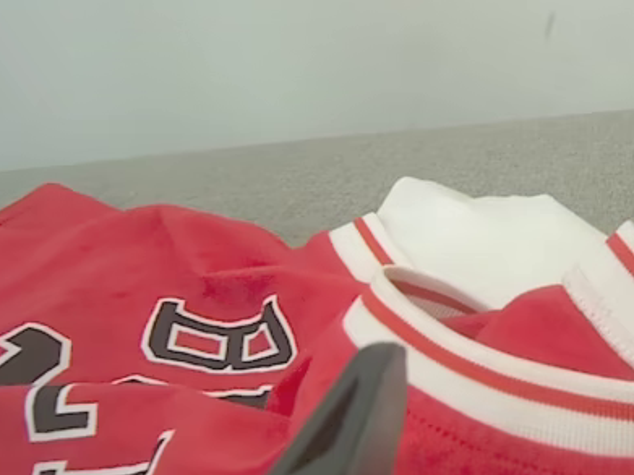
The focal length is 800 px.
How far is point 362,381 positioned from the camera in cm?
9.8

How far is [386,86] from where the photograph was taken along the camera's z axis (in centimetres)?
58.1

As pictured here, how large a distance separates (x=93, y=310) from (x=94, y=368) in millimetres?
34

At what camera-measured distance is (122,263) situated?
1.038 feet

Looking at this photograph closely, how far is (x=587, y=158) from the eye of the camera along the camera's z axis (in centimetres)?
33.2

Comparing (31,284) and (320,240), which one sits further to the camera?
(31,284)

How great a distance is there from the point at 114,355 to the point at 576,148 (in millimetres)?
202

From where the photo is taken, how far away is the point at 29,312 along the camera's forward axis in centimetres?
29.8

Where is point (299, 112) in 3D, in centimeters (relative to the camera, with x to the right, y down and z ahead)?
(-1.1, -9.1, 62.2)

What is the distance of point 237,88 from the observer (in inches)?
24.90

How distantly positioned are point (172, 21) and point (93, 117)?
0.386ft

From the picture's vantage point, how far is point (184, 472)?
0.18 metres

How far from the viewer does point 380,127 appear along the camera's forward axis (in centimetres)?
60.2

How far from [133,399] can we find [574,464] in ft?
0.38

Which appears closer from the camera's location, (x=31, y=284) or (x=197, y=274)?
(x=197, y=274)

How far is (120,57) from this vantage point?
65.7 centimetres

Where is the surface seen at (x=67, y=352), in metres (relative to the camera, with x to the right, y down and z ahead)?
(-0.071, 0.035, 0.271)

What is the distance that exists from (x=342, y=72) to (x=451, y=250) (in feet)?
1.21

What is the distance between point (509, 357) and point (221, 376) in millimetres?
118

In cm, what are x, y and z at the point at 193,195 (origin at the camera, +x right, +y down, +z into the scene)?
(-5.5, -1.9, 41.5)
